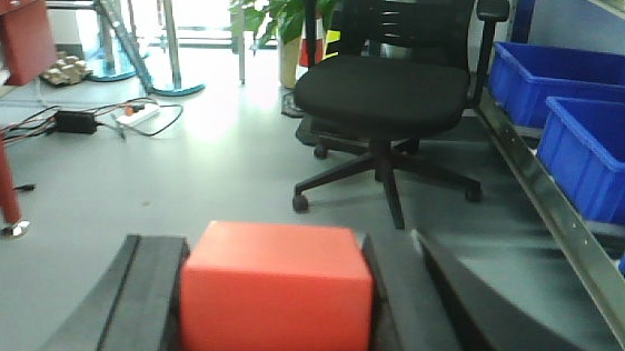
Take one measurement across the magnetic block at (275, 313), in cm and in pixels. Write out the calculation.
Actual size ≈ 3.0 cm
Edges: (180, 313), (370, 313)
Size in the image = 370 − 180 = 190 px
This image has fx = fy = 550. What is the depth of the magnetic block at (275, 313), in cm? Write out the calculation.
Distance from the camera = focal length × actual size / size in the image = 550 × 3.0 / 190 = 8.7 cm
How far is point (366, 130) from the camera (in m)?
1.49
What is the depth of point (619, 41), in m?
1.95
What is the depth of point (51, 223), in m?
1.79
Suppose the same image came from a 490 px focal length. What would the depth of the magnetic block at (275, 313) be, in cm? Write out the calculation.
Distance from the camera = focal length × actual size / size in the image = 490 × 3.0 / 190 = 7.7 cm
